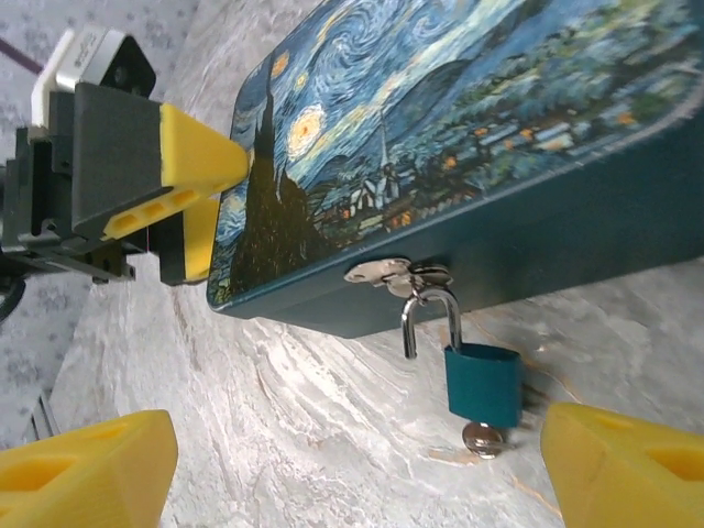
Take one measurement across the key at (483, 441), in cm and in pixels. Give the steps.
True size ~ 1.5 cm
Edge pixels: (463, 433), (504, 449)
Size in the image = sqrt((504 - 463)**2 + (449 - 433)**2) = 44 px
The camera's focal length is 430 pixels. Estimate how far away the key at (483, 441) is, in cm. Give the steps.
Distance = focal length * true size / size in the image = 430 * 1.5 / 44 = 14.7 cm
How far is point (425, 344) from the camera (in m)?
0.185
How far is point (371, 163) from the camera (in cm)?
12.5
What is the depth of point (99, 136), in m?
0.161
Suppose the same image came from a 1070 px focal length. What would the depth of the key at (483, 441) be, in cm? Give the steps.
Distance = focal length * true size / size in the image = 1070 * 1.5 / 44 = 36.5 cm
